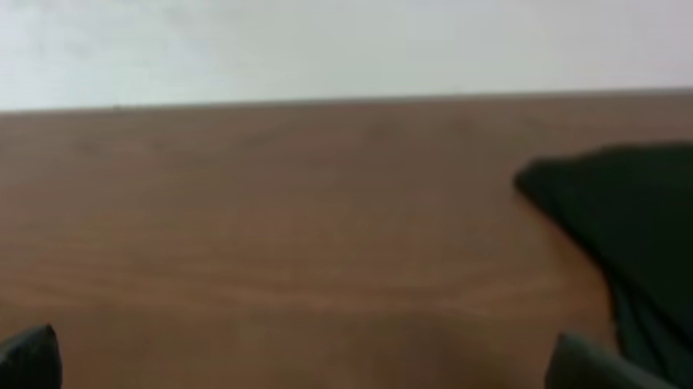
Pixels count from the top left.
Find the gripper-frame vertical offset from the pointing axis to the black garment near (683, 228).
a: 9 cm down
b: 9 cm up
a
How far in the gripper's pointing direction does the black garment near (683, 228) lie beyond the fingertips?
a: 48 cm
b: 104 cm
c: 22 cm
c
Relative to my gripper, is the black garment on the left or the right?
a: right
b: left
a
